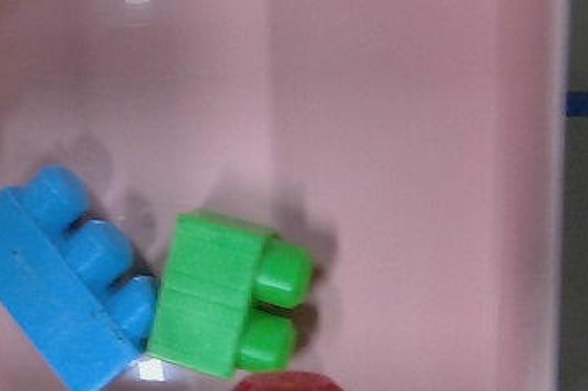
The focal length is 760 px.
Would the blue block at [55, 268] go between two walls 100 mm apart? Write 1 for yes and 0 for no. 1
